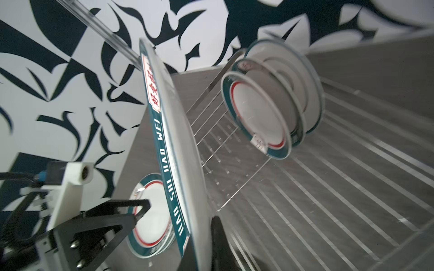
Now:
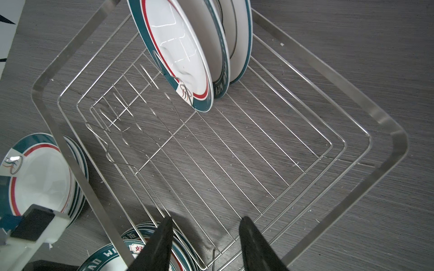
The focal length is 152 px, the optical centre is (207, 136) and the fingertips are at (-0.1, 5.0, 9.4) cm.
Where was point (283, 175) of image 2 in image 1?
[385, 232]
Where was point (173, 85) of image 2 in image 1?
[248, 137]
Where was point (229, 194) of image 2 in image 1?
[313, 245]
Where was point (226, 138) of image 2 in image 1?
[303, 183]
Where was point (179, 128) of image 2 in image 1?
[255, 172]
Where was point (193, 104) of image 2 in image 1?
[267, 152]
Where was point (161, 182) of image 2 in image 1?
[239, 222]
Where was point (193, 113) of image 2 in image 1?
[268, 159]
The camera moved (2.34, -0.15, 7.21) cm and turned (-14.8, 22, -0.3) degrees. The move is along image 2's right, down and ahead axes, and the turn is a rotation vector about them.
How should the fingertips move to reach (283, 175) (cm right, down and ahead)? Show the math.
Same point in image 1: (385, 232)
Lens distortion: small
With the camera's turn undone = (385, 232) rotated by (14.8, -22, 0.3) degrees = (277, 168)
Shift in y = 168 - 175 = -7 px, too small to triangulate
Depth ~ 26.4 cm
Right of the camera ~ 13.2 cm
Down from the camera ~ 6.3 cm
From the fingertips = (right, down, depth) - fingertips = (13.2, 6.3, 26.4) - (-0.1, 5.0, 9.4) = (13.3, 1.3, 17.0) cm
Between the fingers? no
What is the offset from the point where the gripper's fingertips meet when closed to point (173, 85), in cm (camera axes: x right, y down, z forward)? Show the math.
Same point in image 1: (248, 137)
Lens distortion: small
With the camera's turn undone = (248, 137) rotated by (14.8, -22, 0.3) degrees = (189, 97)
Shift in x = 189 - 173 = 16 px
Pixels from centre = 189 - 207 = -18 px
Depth = (focal length * move right - pixels from centre * move ahead) / shift = (152 * 2.34 - (-18) * 7.21) / 16 = (355.68 - (-129.78)) / 16 = 485.46 / 16 = 30.3 cm
Right of the camera ~ -6.9 cm
Down from the camera ~ -9.5 cm
From the fingertips = (right, down, depth) - fingertips = (-6.9, -9.5, 30.3) - (-0.1, 5.0, 9.4) = (-6.8, -14.5, 20.9) cm
Between the fingers? no
